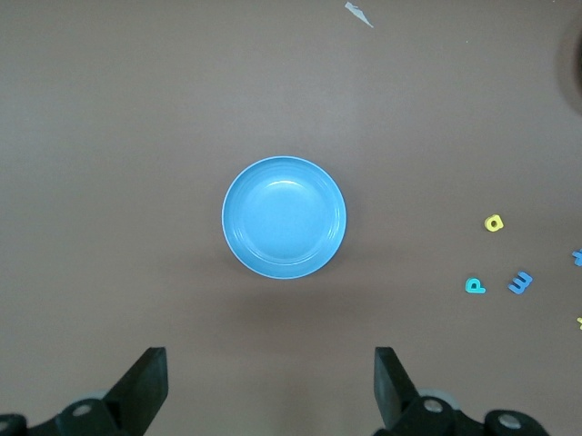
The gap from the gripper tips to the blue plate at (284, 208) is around 419 mm.
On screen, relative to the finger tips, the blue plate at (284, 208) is higher.
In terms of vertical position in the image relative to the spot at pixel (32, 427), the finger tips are further up.
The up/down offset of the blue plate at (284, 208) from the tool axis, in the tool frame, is 48 mm up.
